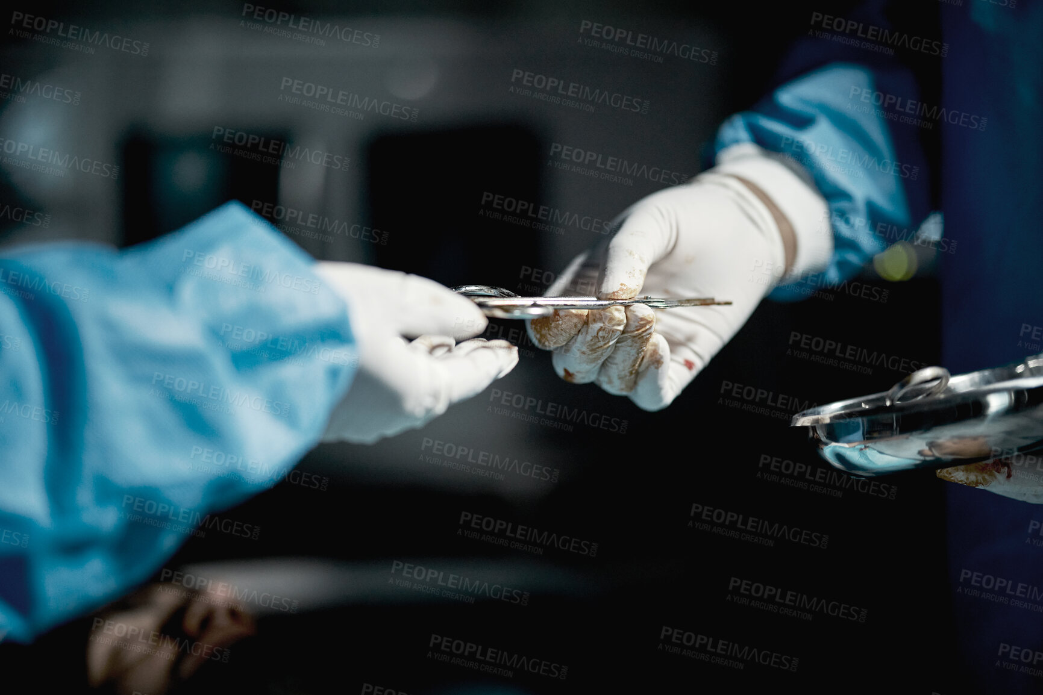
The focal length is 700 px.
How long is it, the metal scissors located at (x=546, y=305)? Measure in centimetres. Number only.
12.1
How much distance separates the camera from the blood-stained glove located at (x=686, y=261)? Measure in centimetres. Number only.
43.6
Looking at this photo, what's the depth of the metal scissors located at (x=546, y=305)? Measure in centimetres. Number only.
30.3
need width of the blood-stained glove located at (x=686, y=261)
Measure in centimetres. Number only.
10.2
